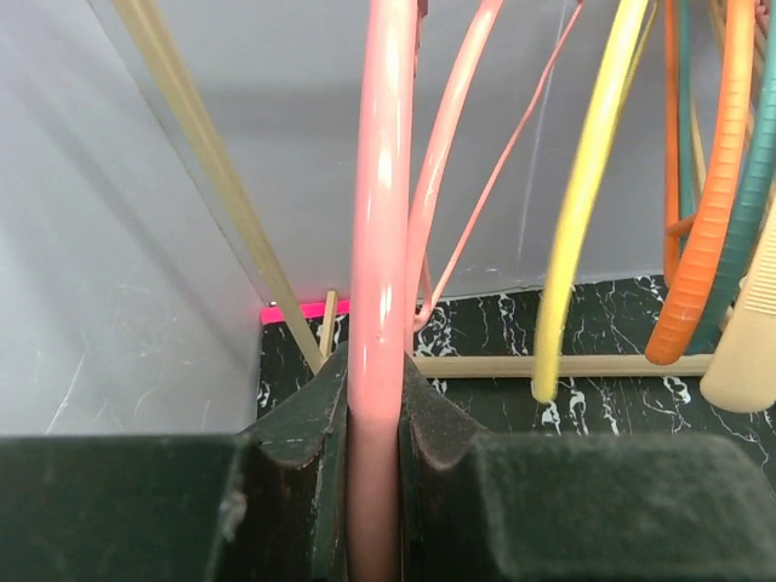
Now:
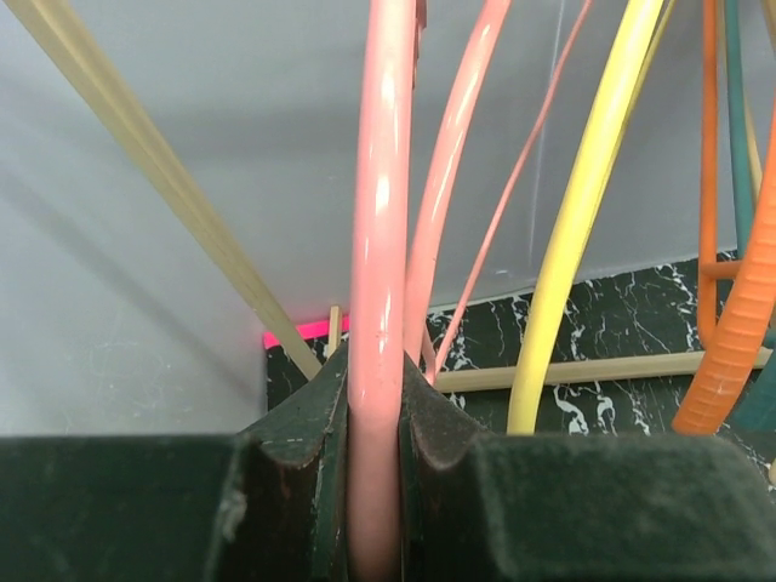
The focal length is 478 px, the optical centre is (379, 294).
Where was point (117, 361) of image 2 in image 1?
[130, 303]
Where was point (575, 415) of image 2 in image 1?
[548, 406]
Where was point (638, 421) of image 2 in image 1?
[607, 415]
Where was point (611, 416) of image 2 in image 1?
[582, 409]
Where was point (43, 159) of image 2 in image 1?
[86, 111]
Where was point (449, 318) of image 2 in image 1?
[439, 309]
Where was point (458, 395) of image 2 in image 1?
[441, 381]
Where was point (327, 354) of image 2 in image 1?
[322, 335]
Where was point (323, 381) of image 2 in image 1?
on the gripper
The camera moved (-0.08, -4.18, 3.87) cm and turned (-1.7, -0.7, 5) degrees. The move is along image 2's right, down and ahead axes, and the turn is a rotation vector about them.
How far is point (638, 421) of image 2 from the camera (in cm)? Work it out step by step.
In image 1: (607, 415)
Lens distortion: small
With the camera's turn undone = (607, 415) rotated by (1.7, 0.7, -5) degrees = (622, 380)
Disparity in y = 380 - 421 = -41 px
Pixels from centre = 380 - 294 = 86 px
Depth = (focal length * move down - pixels from centre * move ahead) / disparity = (478 * (-4.18) - 86 * 3.87) / (-41) = (-1998.04 - 332.82) / (-41) = -2330.86 / (-41) = 56.9 cm
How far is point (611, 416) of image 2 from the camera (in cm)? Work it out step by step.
In image 1: (582, 409)
Lens distortion: small
With the camera's turn undone = (582, 409) rotated by (1.7, 0.7, -5) degrees = (596, 376)
Disparity in y = 376 - 416 = -40 px
Pixels from centre = 376 - 294 = 82 px
Depth = (focal length * move down - pixels from centre * move ahead) / disparity = (478 * (-4.18) - 82 * 3.87) / (-40) = (-1998.04 - 317.34) / (-40) = -2315.38 / (-40) = 57.9 cm
